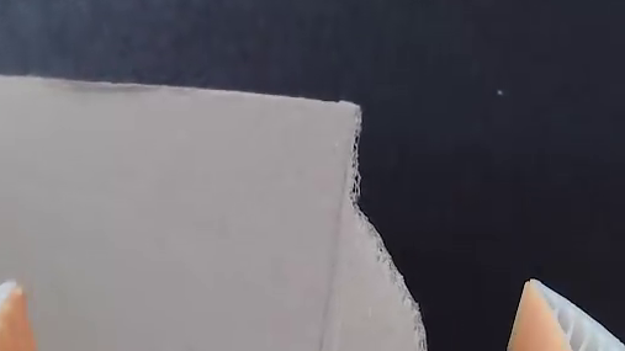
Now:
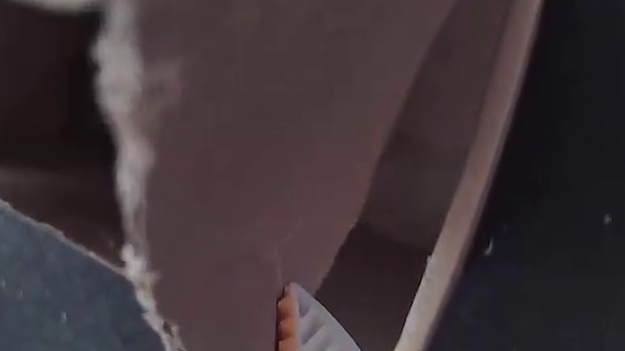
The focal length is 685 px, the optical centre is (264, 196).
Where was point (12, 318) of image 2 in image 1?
out of view
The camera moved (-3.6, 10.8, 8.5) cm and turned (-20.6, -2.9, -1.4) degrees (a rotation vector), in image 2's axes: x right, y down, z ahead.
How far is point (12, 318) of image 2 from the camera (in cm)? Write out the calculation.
Match in image 1: out of view, so can't triangulate
Depth by eye ≈ 34.1 cm
